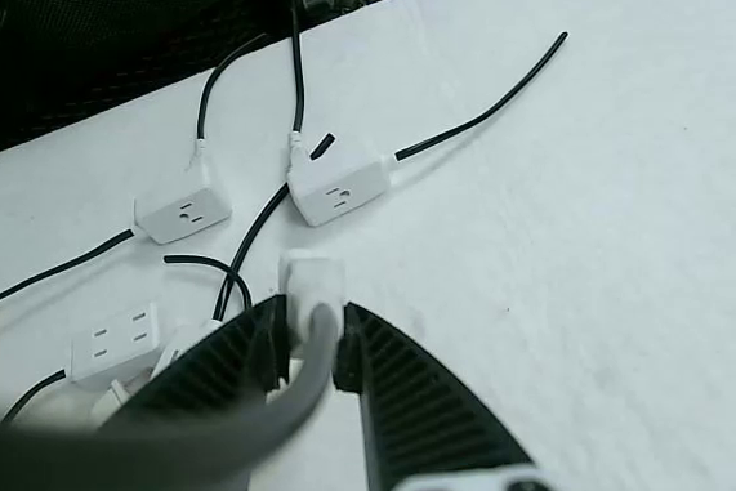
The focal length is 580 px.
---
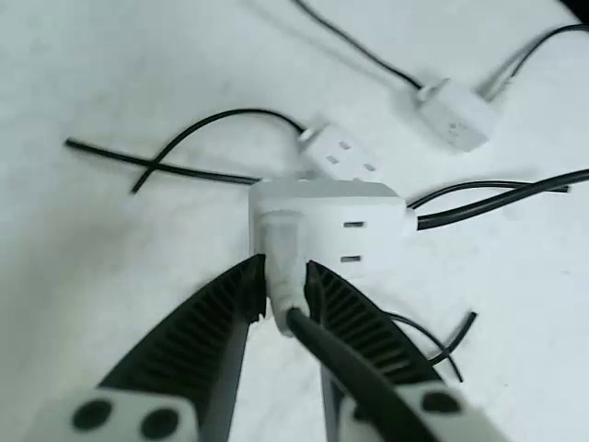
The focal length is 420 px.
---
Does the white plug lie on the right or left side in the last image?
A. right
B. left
A

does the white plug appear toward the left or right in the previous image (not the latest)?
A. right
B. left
B

